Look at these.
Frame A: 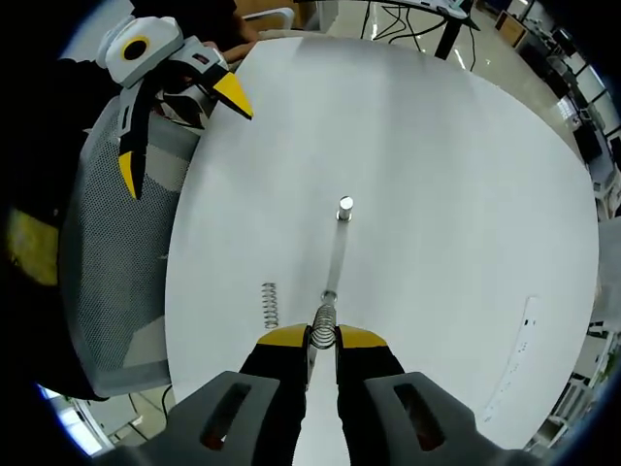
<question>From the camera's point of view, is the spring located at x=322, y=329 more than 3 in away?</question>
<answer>yes</answer>
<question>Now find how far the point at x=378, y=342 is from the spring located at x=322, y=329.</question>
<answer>about 2 in</answer>
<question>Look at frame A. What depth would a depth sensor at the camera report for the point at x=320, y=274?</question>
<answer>about 9 in</answer>
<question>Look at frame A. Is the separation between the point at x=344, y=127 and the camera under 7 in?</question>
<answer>no</answer>
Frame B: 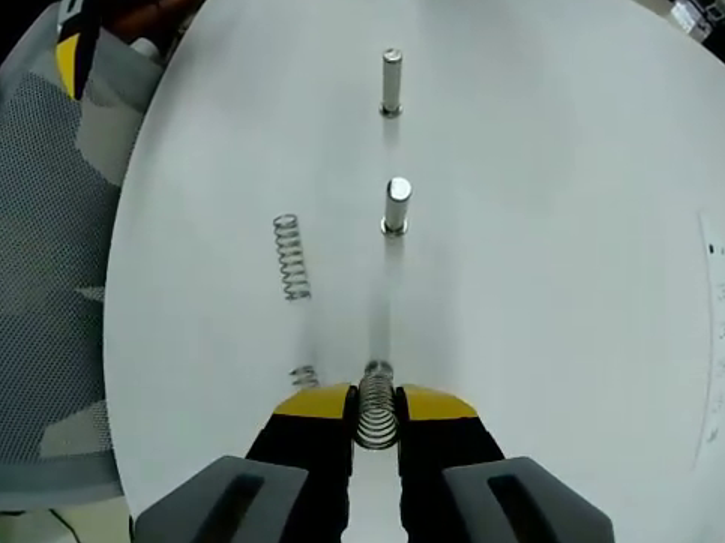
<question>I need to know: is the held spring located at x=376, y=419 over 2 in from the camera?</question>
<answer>yes</answer>
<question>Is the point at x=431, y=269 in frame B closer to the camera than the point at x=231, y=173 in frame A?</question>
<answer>yes</answer>
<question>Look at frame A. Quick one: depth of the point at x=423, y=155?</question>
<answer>about 9 in</answer>
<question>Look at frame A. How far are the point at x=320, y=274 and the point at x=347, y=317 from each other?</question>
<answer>about 2 in</answer>
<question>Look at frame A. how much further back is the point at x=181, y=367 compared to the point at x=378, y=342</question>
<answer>about 5 in</answer>
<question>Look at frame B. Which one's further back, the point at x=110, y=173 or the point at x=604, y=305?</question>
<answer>the point at x=110, y=173</answer>
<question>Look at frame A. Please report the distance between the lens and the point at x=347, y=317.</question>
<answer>about 8 in</answer>
